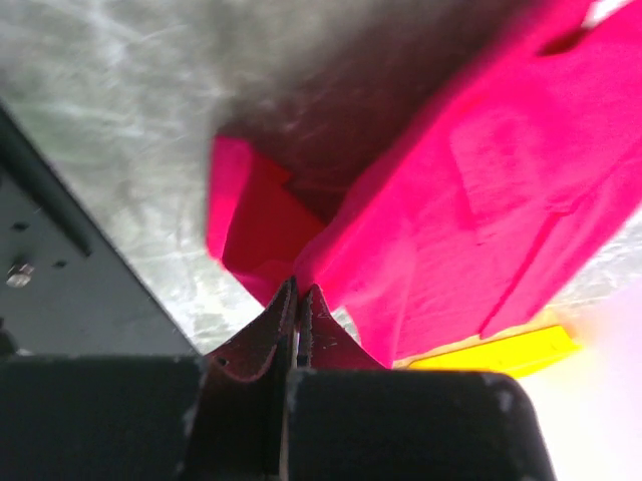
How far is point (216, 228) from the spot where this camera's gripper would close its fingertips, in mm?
124

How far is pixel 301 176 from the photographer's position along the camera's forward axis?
0.238m

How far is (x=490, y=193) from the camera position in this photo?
0.915 ft

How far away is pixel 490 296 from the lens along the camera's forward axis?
0.522 meters

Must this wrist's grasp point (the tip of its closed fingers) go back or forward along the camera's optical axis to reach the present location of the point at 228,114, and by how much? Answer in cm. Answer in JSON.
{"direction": "forward", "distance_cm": 3.9}

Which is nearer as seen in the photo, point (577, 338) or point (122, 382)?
point (122, 382)

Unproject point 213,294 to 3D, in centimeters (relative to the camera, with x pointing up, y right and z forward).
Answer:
(-4.4, -9.2, 33.8)

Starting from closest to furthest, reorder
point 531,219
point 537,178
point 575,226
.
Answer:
1. point 537,178
2. point 531,219
3. point 575,226

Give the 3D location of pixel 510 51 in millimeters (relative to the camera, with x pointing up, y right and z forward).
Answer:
(88, 88, 179)

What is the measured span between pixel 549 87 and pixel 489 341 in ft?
2.296

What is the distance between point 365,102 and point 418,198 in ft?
0.325

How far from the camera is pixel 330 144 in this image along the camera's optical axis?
22.1 centimetres

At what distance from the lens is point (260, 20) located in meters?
0.154

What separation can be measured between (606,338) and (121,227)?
867 mm

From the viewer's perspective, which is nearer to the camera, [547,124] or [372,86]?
[372,86]

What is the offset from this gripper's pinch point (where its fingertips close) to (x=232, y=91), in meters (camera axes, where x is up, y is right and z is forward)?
(0.087, -0.034, 0.029)

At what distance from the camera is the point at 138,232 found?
24.7 centimetres

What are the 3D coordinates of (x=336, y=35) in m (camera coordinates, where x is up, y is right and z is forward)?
(0.089, 0.007, 0.167)

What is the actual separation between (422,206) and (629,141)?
0.151 m

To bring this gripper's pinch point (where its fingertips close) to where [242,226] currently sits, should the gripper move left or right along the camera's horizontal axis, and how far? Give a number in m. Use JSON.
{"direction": "left", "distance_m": 0.037}

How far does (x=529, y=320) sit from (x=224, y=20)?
68.1 centimetres

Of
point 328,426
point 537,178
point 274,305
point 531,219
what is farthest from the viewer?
point 531,219

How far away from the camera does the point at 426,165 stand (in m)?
0.245

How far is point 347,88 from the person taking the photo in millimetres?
191

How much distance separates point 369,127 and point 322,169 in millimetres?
38

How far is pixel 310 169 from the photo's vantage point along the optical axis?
0.771 ft
